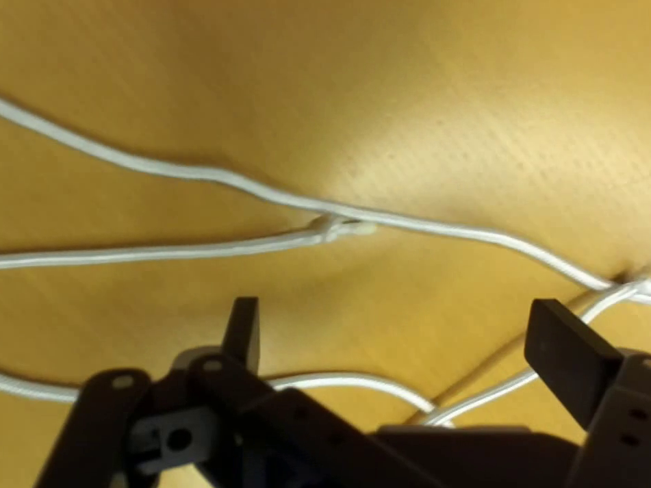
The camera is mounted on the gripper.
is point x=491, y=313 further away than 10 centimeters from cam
Yes
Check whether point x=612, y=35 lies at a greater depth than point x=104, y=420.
Yes
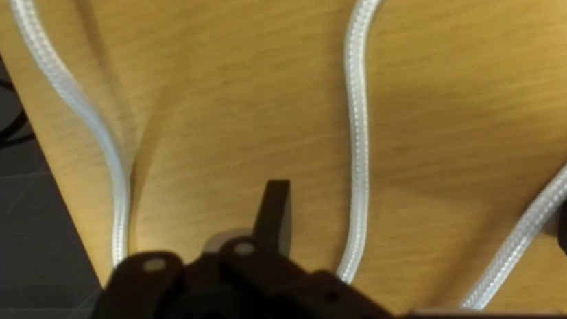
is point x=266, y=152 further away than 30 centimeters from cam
No
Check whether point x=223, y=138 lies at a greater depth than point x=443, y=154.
Yes
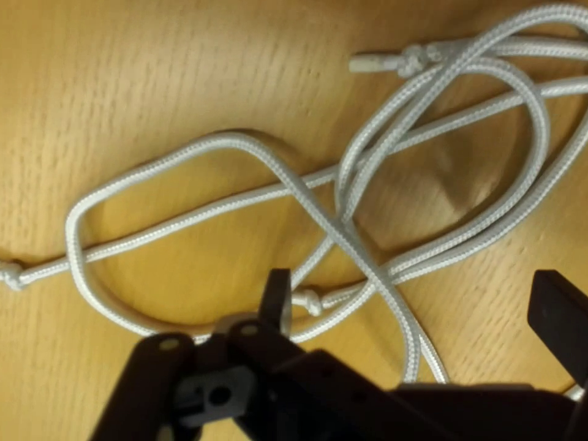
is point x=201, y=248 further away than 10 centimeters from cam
Yes
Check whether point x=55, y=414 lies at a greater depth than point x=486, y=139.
Yes
